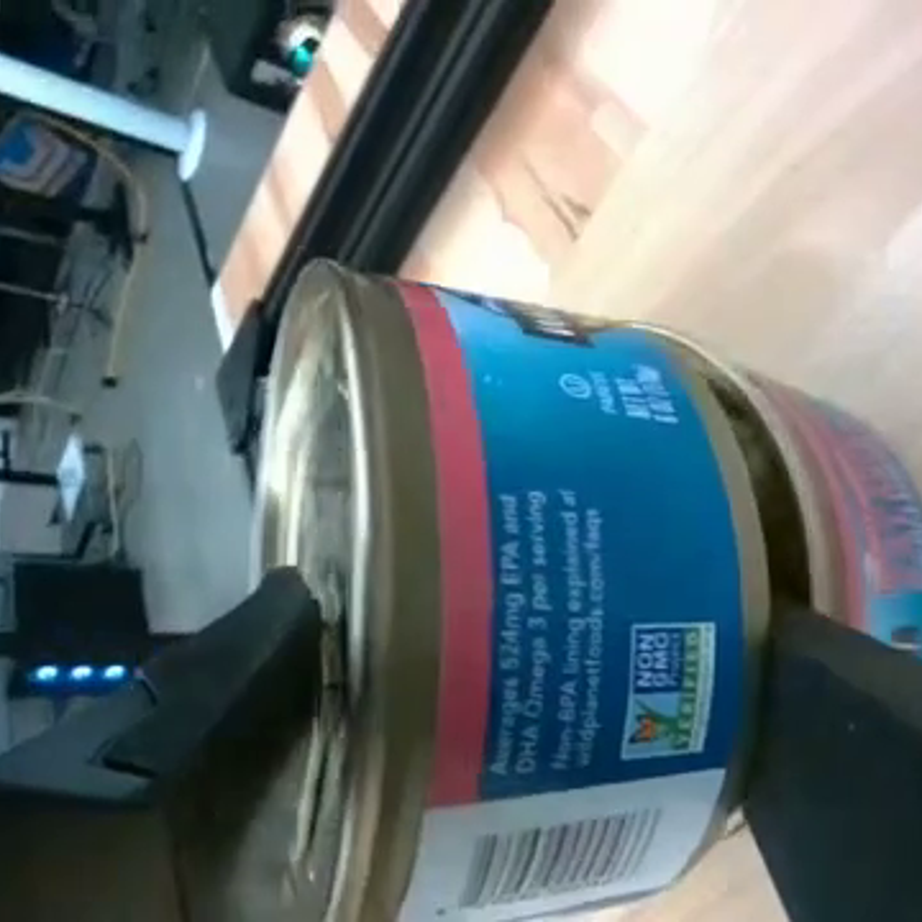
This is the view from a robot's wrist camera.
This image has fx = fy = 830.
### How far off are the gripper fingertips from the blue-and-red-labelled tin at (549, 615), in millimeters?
25 millimeters

